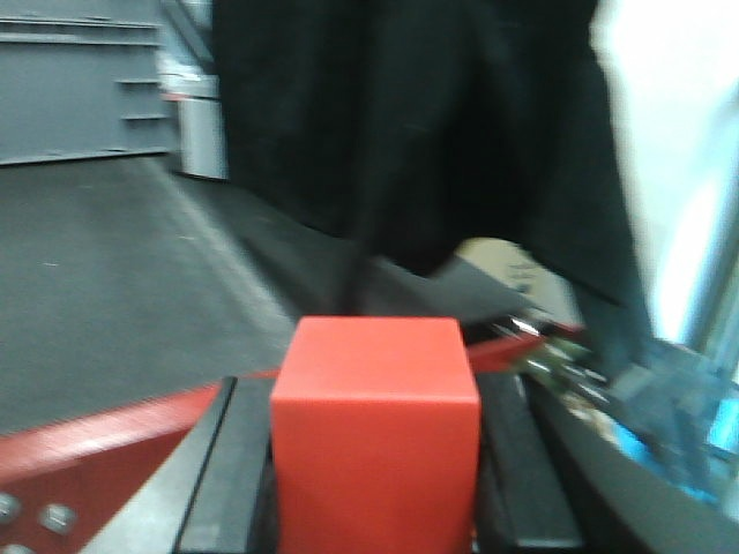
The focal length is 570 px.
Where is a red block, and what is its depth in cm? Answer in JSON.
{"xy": [375, 401], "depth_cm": 8.3}
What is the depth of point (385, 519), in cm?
8.9
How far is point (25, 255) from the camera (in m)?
0.727
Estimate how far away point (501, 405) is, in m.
0.093
